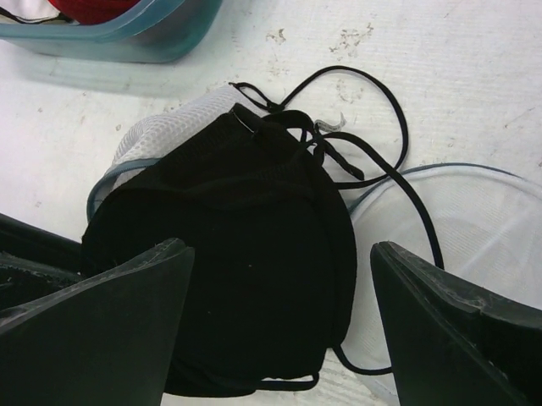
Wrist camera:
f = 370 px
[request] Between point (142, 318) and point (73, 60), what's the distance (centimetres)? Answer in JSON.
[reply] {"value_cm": 44.0}
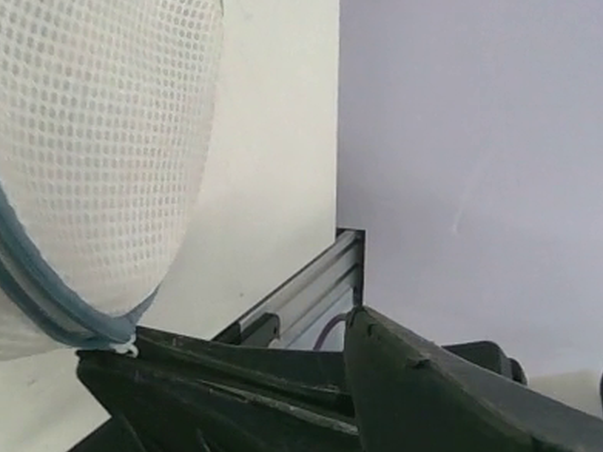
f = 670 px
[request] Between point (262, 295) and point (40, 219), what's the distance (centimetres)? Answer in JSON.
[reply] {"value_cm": 43.3}
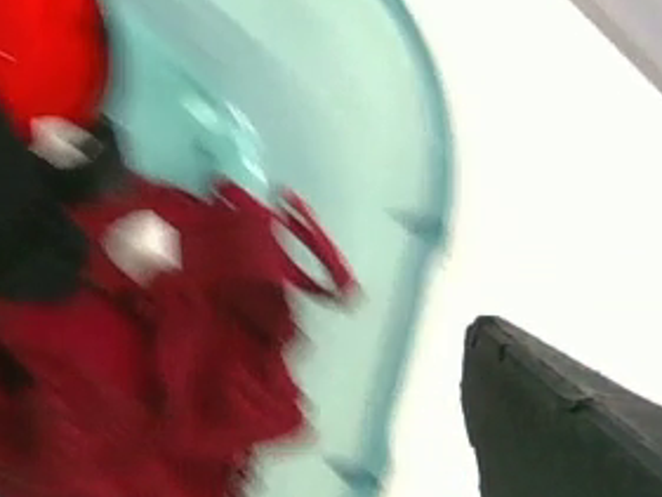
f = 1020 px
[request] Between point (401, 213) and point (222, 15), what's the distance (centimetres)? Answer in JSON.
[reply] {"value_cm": 10.3}
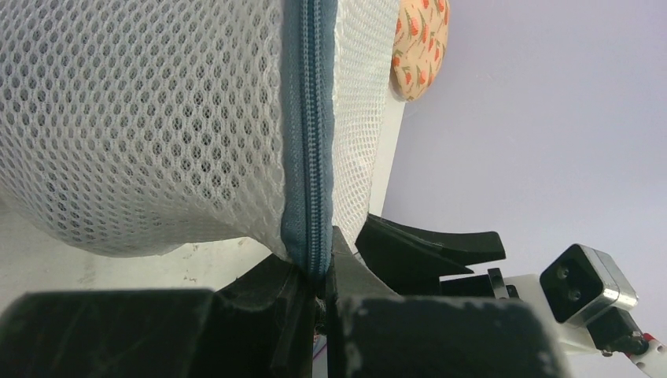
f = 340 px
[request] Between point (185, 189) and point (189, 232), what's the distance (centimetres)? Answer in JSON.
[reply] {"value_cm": 2.8}
